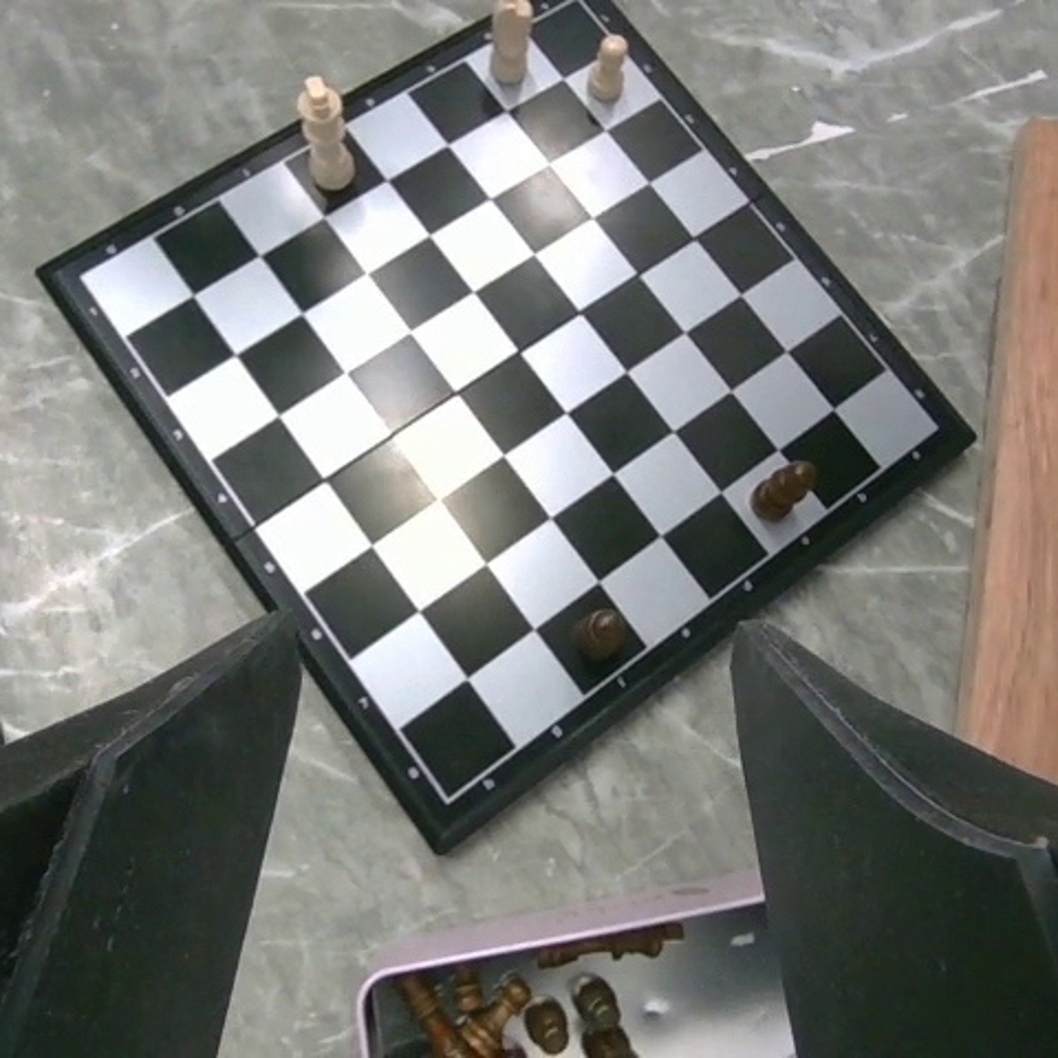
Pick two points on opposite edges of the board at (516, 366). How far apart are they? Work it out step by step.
Physical size ~ 27.6 cm
Edge pixels: (239, 562), (767, 190)
Size in the image = sqrt((767 - 239)**2 + (562 - 190)**2) = 646 px
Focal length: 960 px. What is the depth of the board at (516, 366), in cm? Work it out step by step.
Depth = focal length * physical size / size in the image = 960 * 27.6 / 646 = 41.0 cm
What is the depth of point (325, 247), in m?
0.398
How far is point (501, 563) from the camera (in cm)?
37.4
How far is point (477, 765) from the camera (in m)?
0.356
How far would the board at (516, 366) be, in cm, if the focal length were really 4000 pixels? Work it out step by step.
Depth = focal length * physical size / size in the image = 4000 * 27.6 / 646 = 170.9 cm
